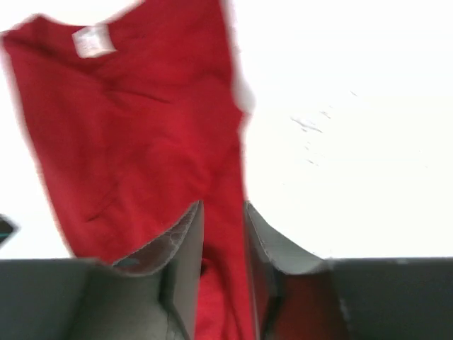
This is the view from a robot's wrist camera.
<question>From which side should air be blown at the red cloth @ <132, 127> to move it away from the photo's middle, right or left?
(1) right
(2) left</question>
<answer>1</answer>
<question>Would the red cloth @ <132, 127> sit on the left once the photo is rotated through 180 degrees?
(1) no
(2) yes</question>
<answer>1</answer>
